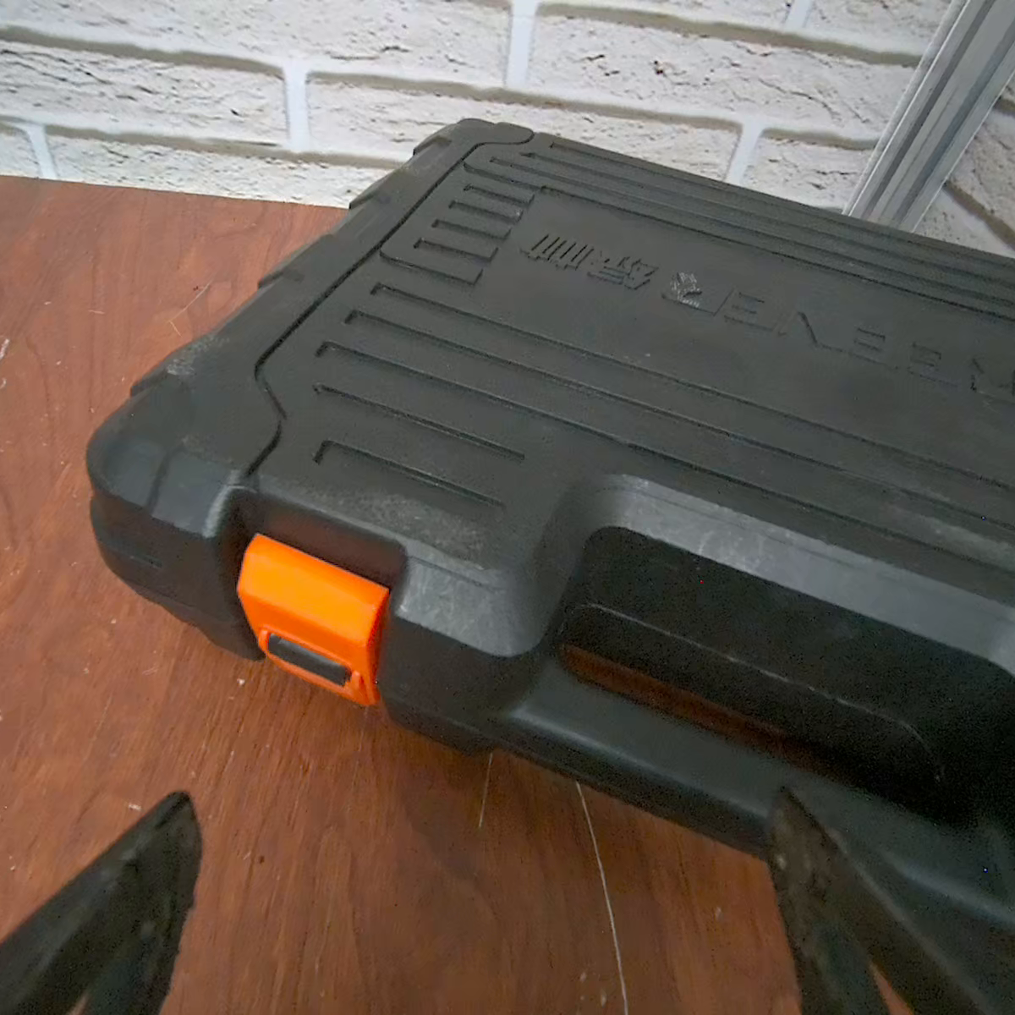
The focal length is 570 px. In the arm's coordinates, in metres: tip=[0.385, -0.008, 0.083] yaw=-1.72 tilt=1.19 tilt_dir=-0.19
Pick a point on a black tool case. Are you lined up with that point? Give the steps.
Black tool case: pixel (756, 421)
Going straight down, the gripper lands at: (457, 901)
Offset right in the image ≈ 0.076 m
Offset up in the image ≈ 0.100 m
Image right, in the arm's axes = (cos(yaw), sin(yaw)) = (cos(-1.72), sin(-1.72)) = (-0.149, -0.989)
Image up, in the arm's axes = (-sin(yaw), cos(yaw)) = (0.989, -0.149)
Move = offset right × image right + offset up × image up = 0.076 × (-0.149, -0.989) + 0.100 × (0.989, -0.149) = (0.088, -0.090) m
Goal = tip + move = (0.385, -0.008) + (0.088, -0.090) = (0.473, -0.098) m
Length of the move = √(0.088² + (-0.090)²) = 0.126 m
Lined up (within 0.02 m)? 0.126 ≥ 0.02, so no
